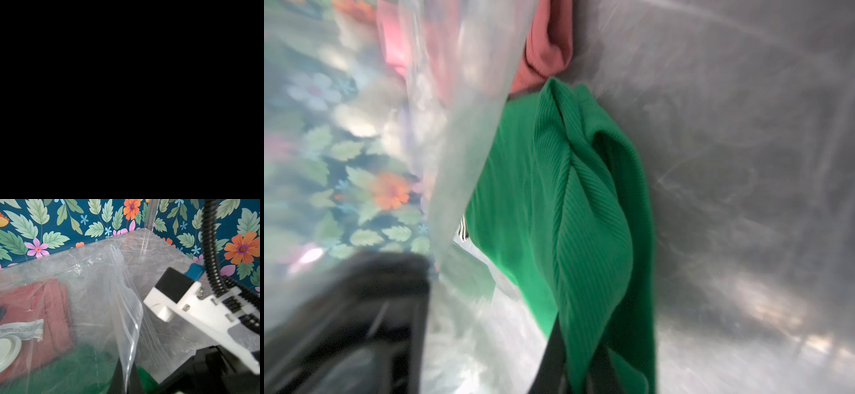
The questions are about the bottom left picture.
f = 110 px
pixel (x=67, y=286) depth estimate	27.3 cm
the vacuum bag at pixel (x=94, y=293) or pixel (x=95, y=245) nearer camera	the vacuum bag at pixel (x=94, y=293)
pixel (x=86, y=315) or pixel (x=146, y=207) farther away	pixel (x=146, y=207)
